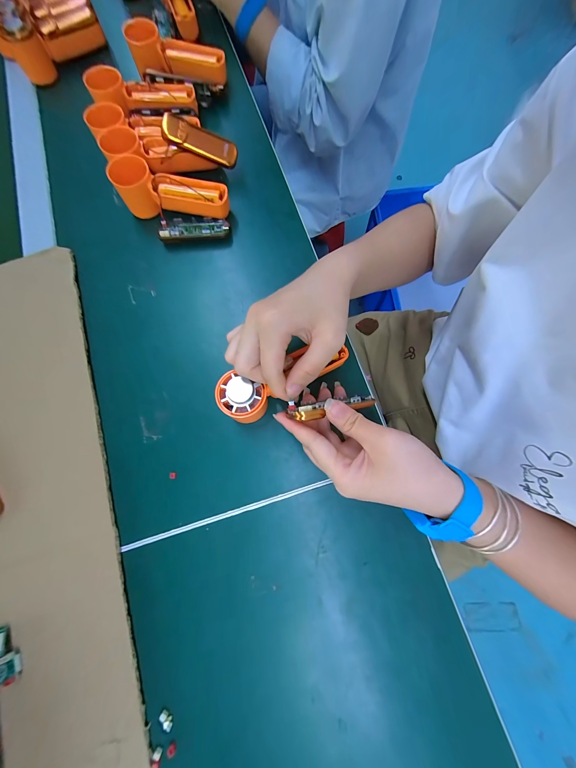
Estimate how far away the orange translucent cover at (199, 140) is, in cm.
31.3
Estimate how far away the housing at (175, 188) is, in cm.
31.1
